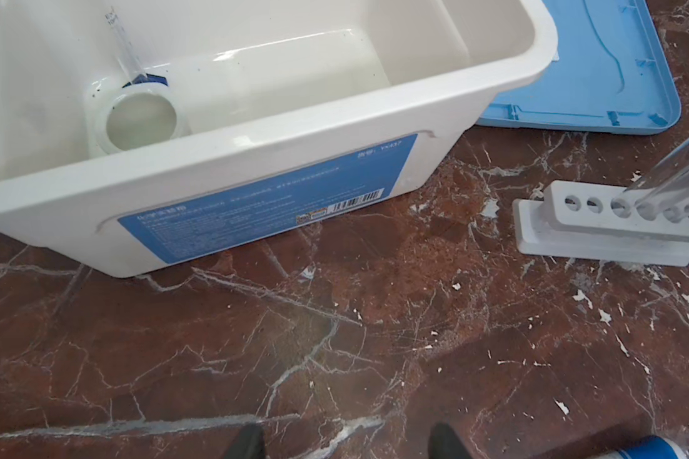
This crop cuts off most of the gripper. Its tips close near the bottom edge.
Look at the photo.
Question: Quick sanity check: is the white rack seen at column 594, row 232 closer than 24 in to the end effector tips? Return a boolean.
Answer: True

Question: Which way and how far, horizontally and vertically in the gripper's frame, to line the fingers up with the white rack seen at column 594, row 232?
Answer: 7.9 in right; 3.1 in down

